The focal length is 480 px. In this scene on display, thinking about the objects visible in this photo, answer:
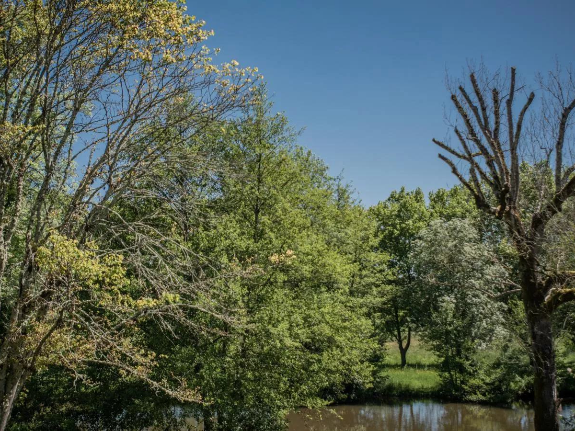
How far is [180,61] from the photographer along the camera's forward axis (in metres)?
8.93

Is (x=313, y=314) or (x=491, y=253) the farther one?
(x=313, y=314)

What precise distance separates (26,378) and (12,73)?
19.7 feet

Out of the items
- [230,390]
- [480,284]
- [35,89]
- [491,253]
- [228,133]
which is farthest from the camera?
[480,284]

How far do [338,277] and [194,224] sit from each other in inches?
196

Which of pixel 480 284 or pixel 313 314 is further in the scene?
pixel 480 284

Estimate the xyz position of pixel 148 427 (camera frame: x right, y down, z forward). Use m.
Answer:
(-4.03, 6.16, 13.77)

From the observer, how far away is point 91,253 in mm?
6893

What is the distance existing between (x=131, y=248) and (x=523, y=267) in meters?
7.38

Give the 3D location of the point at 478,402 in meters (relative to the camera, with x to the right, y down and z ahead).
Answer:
(8.91, 8.71, 22.87)

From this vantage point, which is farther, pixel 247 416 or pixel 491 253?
pixel 247 416

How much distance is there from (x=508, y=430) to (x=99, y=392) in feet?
49.3

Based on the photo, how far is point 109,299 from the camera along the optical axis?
760 cm

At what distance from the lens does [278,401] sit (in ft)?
40.9

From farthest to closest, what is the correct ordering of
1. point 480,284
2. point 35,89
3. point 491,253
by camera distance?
point 480,284 > point 491,253 > point 35,89

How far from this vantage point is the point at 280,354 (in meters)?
12.5

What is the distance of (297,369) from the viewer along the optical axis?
42.3ft

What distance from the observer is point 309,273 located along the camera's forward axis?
13.8 m

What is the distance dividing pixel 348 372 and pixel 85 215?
10463mm

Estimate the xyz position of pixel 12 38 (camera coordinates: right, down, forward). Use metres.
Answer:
(-4.86, -3.14, 8.30)

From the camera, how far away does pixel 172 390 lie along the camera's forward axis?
1042 cm

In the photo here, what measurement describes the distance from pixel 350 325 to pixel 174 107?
867 cm

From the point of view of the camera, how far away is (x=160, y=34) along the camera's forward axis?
8.31 meters
